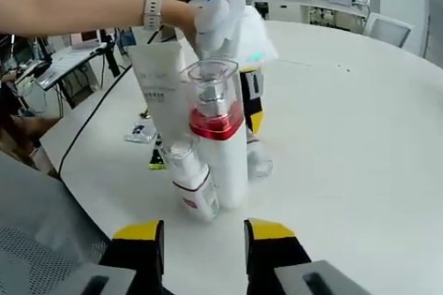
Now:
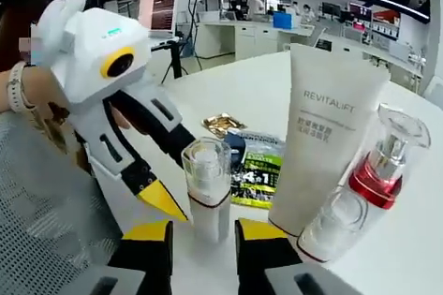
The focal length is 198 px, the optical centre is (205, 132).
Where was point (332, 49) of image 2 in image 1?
[269, 9]
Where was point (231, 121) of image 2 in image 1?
hidden
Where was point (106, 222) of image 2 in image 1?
[75, 209]
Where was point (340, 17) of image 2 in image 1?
out of view
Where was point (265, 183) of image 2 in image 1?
hidden
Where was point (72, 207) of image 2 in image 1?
[48, 204]
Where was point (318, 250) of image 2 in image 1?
[181, 181]
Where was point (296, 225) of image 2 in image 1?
hidden
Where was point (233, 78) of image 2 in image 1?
hidden
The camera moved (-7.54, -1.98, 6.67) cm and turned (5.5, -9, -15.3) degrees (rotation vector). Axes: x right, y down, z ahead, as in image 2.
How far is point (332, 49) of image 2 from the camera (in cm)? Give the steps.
In image 1: (269, 9)
Lens distortion: too large to triangulate
Estimated depth: about 176.2 cm
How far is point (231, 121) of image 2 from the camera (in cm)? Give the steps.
In image 1: hidden, so can't triangulate
Estimated depth: about 38.6 cm
